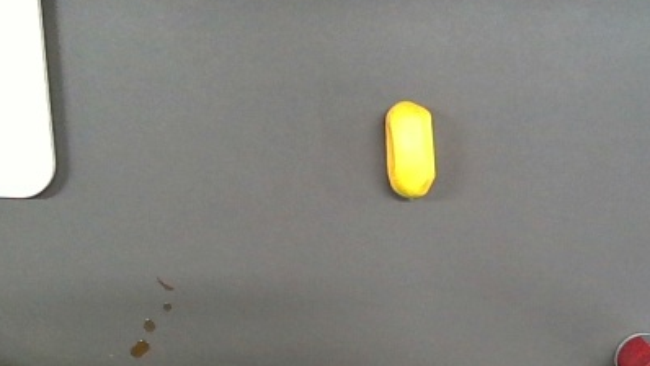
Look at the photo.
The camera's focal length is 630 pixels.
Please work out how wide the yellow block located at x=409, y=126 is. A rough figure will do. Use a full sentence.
The breadth of the yellow block located at x=409, y=126 is about 4cm.
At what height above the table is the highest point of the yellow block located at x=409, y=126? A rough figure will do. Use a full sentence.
Measured up from the table, the highest point of the yellow block located at x=409, y=126 is at 5cm.
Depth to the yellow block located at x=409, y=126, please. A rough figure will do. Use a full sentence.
From where the picture was taken, the yellow block located at x=409, y=126 is about 53cm away.
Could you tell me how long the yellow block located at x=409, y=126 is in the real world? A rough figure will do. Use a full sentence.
Along its longest axis, the yellow block located at x=409, y=126 measures 8cm.
